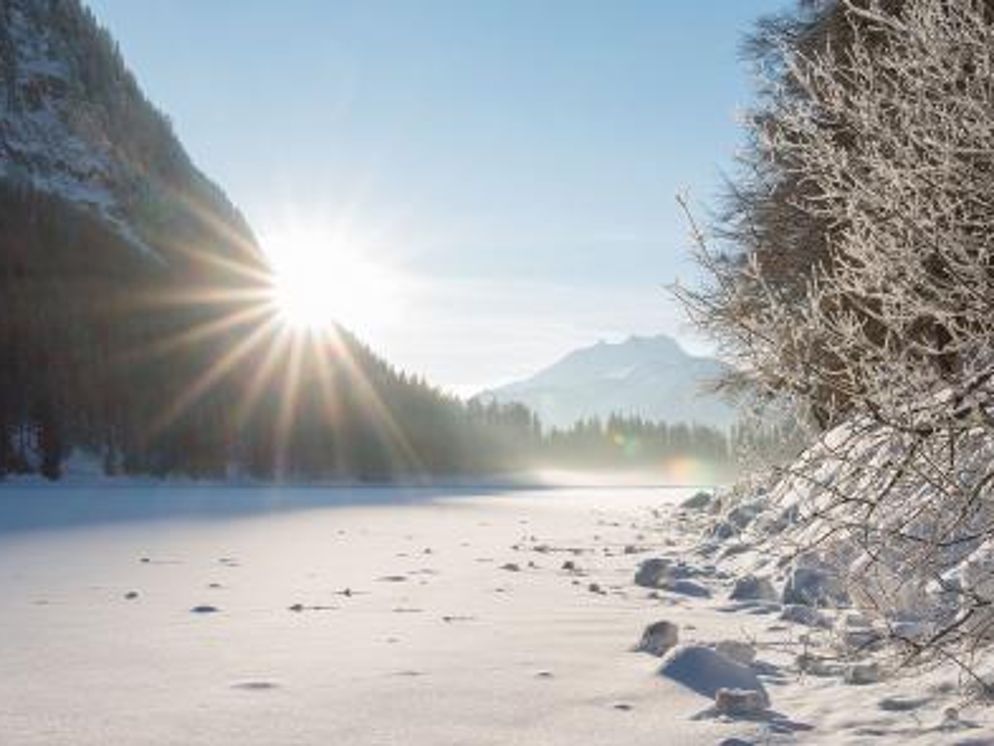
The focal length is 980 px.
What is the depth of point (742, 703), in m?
5.395
